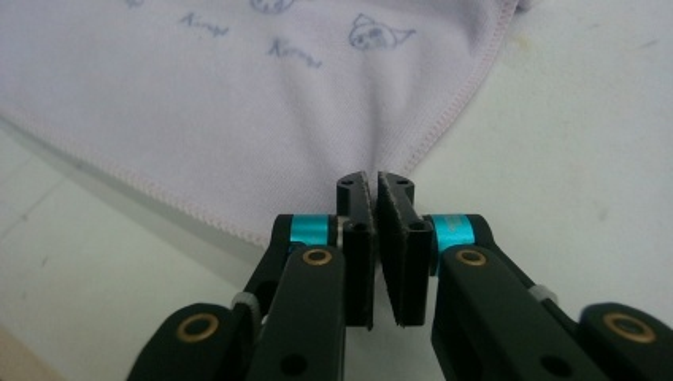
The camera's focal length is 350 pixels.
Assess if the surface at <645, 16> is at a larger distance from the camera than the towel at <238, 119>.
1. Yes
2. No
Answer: 1
